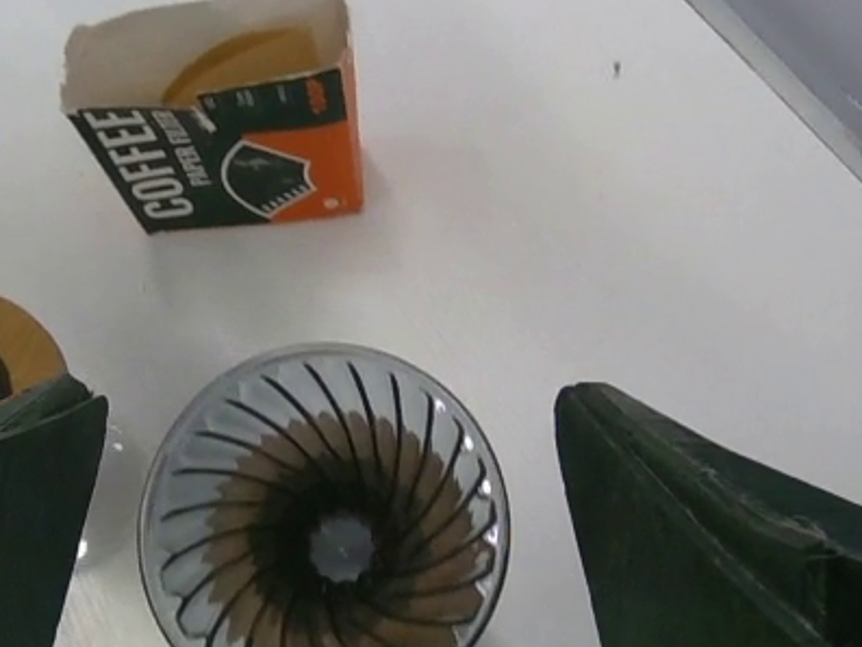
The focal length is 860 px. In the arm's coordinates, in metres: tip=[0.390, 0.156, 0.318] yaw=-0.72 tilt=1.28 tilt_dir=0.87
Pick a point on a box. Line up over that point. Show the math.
Box: pixel (263, 153)
Spot straight below the gripper: (367, 533)
Offset right in the picture ≈ -0.055 m
Offset up in the picture ≈ 0.199 m
Picture right, in the arm's axes = (cos(yaw), sin(yaw)) = (cos(-0.72), sin(-0.72)) = (0.752, -0.659)
Picture up, in the arm's axes = (-sin(yaw), cos(yaw)) = (0.659, 0.752)
Move = offset right × picture right + offset up × picture up = -0.055 × (0.752, -0.659) + 0.199 × (0.659, 0.752) = (0.090, 0.186) m
Goal = tip + move = (0.390, 0.156) + (0.090, 0.186) = (0.480, 0.342) m
Distance to move = √(0.090² + 0.186²) = 0.207 m
Lined up already (within 0.02 m)? 0.207 ≥ 0.02, so no
